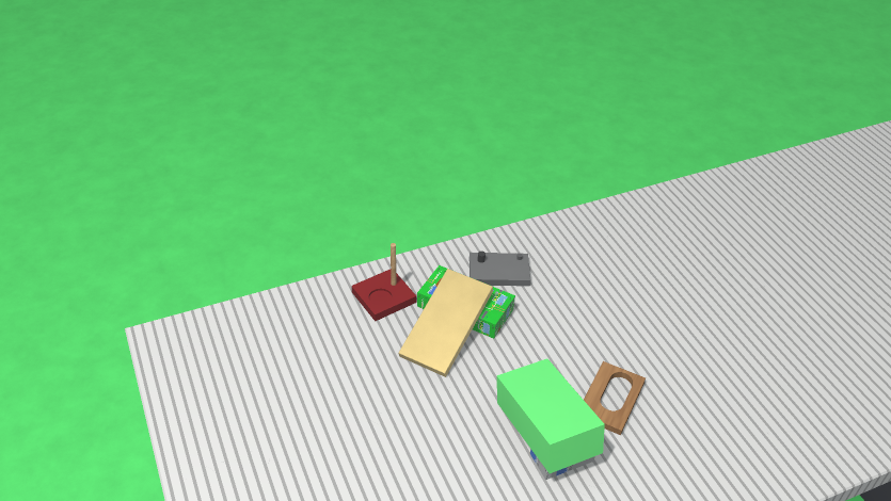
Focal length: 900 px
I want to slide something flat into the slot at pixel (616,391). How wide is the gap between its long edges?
3 centimeters.
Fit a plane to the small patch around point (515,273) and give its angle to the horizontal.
0°.
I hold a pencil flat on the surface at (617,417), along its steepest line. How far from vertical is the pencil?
90°.
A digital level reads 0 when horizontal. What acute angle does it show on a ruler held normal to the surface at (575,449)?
12°.
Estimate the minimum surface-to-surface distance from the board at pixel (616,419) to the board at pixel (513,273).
15 centimeters.
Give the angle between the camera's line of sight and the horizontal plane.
43°.
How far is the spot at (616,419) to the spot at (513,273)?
25 centimeters.
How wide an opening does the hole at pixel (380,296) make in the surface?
3 centimeters.
